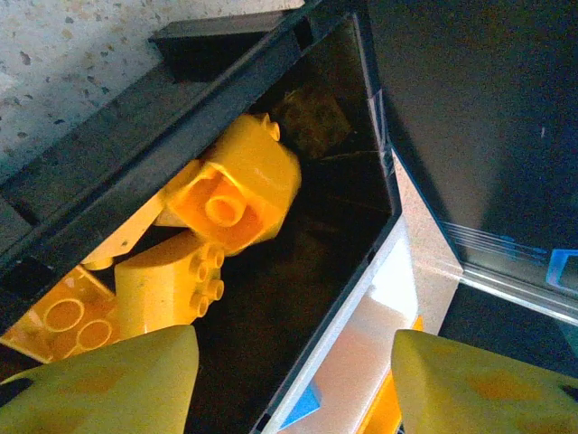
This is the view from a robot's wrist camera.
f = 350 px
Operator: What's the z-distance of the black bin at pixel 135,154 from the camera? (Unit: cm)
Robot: around 7.8 cm
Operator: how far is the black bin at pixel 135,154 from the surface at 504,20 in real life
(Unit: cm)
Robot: around 19.1 cm
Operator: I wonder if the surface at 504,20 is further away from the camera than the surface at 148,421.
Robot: yep
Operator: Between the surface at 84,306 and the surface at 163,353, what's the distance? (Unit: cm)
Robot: around 7.3 cm
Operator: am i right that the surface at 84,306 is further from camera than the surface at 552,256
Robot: nope
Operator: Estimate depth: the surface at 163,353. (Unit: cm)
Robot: around 7.4 cm
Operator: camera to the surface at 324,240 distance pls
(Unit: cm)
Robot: around 18.6 cm
